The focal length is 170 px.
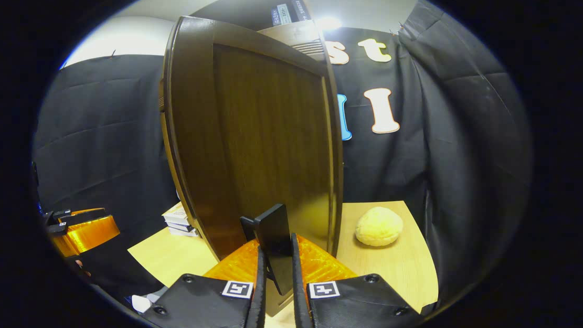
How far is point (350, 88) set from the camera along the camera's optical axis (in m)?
0.863

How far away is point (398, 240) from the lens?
45.9cm

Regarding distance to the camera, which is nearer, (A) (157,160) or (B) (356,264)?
(B) (356,264)

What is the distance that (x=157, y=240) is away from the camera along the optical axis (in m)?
0.533

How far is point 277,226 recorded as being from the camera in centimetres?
12.2

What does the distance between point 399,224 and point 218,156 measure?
22.21 inches

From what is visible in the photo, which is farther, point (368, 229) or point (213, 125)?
point (368, 229)

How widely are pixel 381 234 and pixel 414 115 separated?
787mm

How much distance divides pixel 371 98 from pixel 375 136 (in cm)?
25.4

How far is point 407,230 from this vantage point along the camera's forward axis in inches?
19.62

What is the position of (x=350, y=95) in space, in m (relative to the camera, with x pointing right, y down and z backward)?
(0.351, -0.453, -0.873)

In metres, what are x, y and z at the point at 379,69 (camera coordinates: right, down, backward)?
(0.555, -0.662, -0.782)

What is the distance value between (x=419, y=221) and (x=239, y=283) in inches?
44.74

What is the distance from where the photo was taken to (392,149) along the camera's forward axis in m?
0.845

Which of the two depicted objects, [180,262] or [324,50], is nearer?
[324,50]

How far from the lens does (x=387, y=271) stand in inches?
13.16

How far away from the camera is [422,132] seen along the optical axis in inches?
29.37
